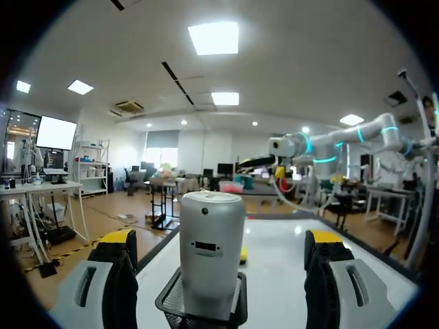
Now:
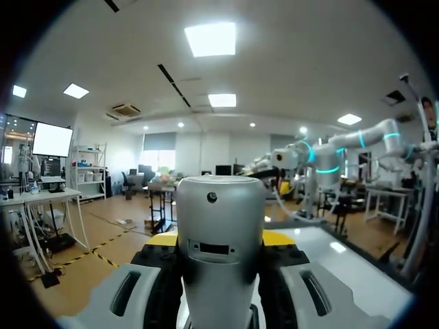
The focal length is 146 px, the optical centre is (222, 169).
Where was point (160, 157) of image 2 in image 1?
[162, 155]
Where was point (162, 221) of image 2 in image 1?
[162, 216]
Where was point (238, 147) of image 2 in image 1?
[240, 146]
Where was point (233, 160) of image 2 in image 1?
[235, 158]
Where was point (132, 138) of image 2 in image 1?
[135, 135]
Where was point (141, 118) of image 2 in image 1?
[145, 116]
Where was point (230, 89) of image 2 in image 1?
[233, 87]
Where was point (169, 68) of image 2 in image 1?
[173, 65]
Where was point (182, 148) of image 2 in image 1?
[185, 146]
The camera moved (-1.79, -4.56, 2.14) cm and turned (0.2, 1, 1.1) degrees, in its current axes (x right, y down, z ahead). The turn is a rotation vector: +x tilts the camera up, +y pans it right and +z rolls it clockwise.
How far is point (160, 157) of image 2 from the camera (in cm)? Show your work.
Same point in image 1: (162, 155)
Lens distortion: too large to triangulate
Depth by eye: about 507.4 cm
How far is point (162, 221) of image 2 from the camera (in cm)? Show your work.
Same point in image 1: (162, 216)
Lens distortion: too large to triangulate
Depth by eye: about 236.1 cm
